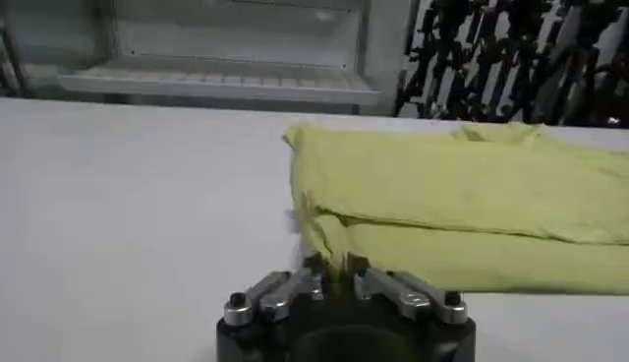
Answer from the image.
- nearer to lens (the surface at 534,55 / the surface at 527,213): The surface at 527,213
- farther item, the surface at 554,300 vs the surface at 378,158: The surface at 378,158
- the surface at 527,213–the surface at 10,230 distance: 42 centimeters
